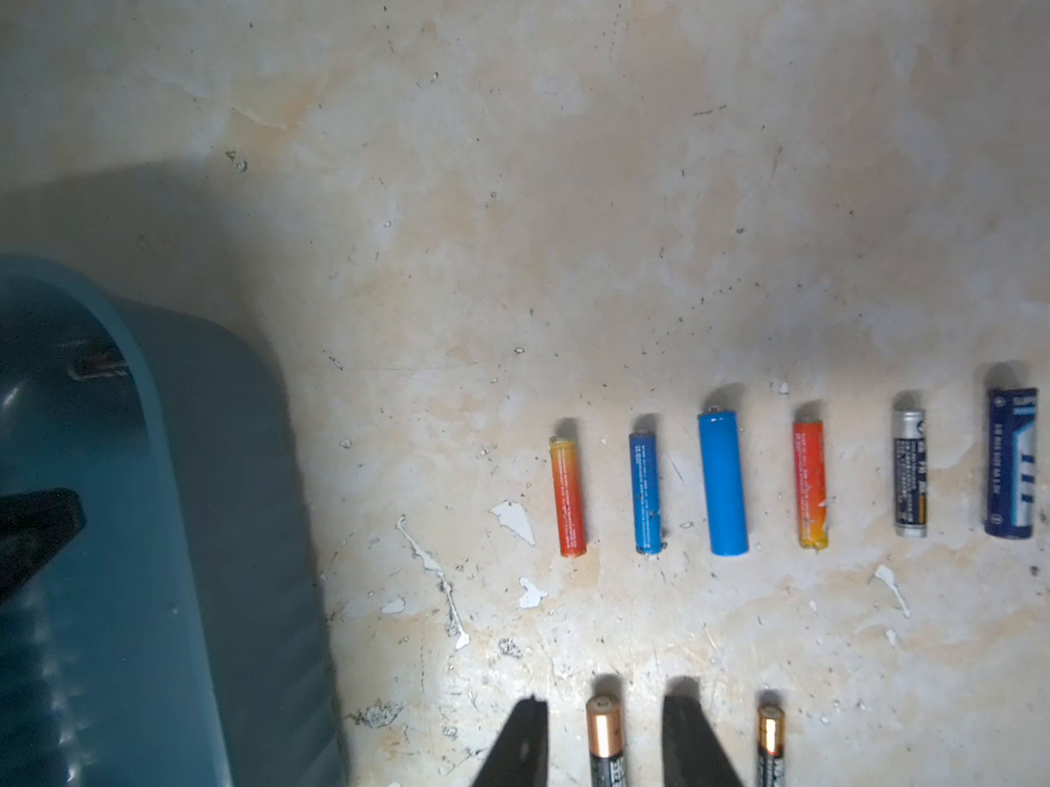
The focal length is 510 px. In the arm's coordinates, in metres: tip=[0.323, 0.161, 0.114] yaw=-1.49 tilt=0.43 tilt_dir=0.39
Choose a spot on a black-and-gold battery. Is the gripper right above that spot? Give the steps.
Black-and-gold battery: at (604, 710)
Where the gripper would land: (621, 565)
Gap right in the image ≈ -0.006 m
Gap up in the image ≈ -0.050 m
Image right, in the arm's axes = (cos(yaw), sin(yaw)) = (cos(-1.49), sin(-1.49)) = (0.081, -0.997)
Image up, in the arm's axes = (-sin(yaw), cos(yaw)) = (0.997, 0.081)
Move = gap right × image right + gap up × image up = -0.006 × (0.081, -0.997) + (-0.050) × (0.997, 0.081) = (-0.050, 0.002) m
Goal = tip + move = (0.323, 0.161) + (-0.050, 0.002) = (0.273, 0.163) m
Length of the move = √((-0.050)² + 0.002²) = 0.050 m
Lined up (within 0.02 m)? 0.050 ≥ 0.02, so no
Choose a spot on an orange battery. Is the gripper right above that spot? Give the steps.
Orange battery: at (804, 429)
Where the gripper would land: (621, 565)
Gap right in the image ≈ 0.064 m
Gap up in the image ≈ 0.051 m
Image right, in the arm's axes = (cos(yaw), sin(yaw)) = (cos(-1.49), sin(-1.49)) = (0.081, -0.997)
Image up, in the arm's axes = (-sin(yaw), cos(yaw)) = (0.997, 0.081)
Move = gap right × image right + gap up × image up = 0.064 × (0.081, -0.997) + 0.051 × (0.997, 0.081) = (0.056, -0.060) m
Goal = tip + move = (0.323, 0.161) + (0.056, -0.060) = (0.379, 0.101) m
Length of the move = √(0.056² + (-0.060)²) = 0.082 m
Lined up (within 0.02 m)? 0.082 ≥ 0.02, so no
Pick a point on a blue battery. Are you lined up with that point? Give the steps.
Blue battery: at (714, 423)
Where the gripper would land: (621, 565)
Gap right in the image ≈ 0.033 m
Gap up in the image ≈ 0.052 m
Image right, in the arm's axes = (cos(yaw), sin(yaw)) = (cos(-1.49), sin(-1.49)) = (0.081, -0.997)
Image up, in the arm's axes = (-sin(yaw), cos(yaw)) = (0.997, 0.081)
Move = gap right × image right + gap up × image up = 0.033 × (0.081, -0.997) + 0.052 × (0.997, 0.081) = (0.055, -0.029) m
Goal = tip + move = (0.323, 0.161) + (0.055, -0.029) = (0.378, 0.132) m
Length of the move = √(0.055² + (-0.029)²) = 0.062 m
Lined up (within 0.02 m)? 0.062 ≥ 0.02, so no
